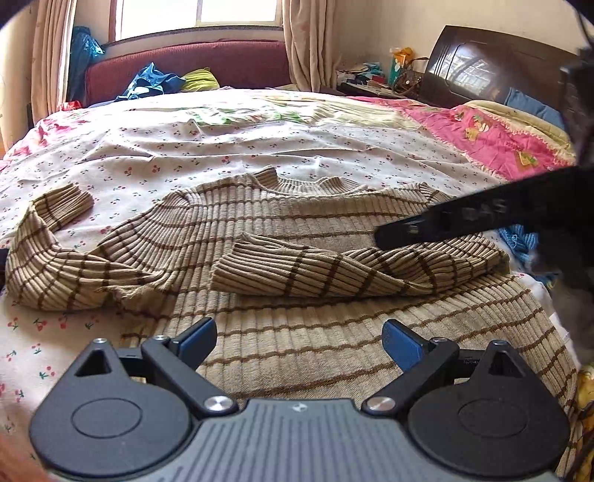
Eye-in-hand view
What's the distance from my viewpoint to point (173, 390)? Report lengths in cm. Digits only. 6.8
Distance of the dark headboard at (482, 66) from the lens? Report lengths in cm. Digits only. 84.8
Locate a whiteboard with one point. Whiteboard not found
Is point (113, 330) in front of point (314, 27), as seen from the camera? Yes
